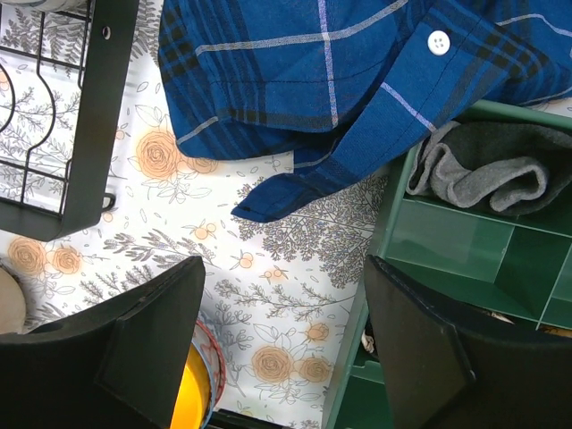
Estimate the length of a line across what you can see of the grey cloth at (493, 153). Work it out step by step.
Physical size ≈ 4.5 cm
Endpoints: (486, 196), (499, 121)
Apparent size = √((499 - 486)² + (196 - 121)²) = 76 px
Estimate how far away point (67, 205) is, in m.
0.254
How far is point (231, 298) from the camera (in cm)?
32.4
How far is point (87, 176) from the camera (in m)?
0.261
